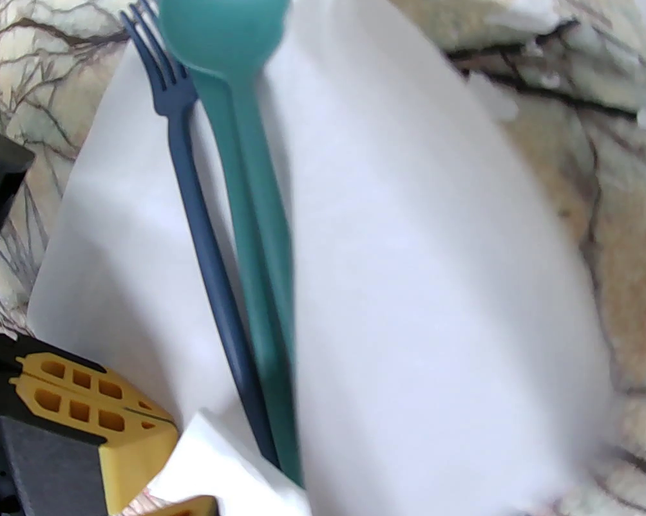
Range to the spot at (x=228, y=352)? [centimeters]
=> 12.8 centimeters
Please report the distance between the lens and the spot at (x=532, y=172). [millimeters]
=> 98 millimeters
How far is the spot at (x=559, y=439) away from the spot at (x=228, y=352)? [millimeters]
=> 97 millimeters
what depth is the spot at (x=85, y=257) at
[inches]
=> 6.4 inches
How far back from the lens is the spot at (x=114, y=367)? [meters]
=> 0.161 meters
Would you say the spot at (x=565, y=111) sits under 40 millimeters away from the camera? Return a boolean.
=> false
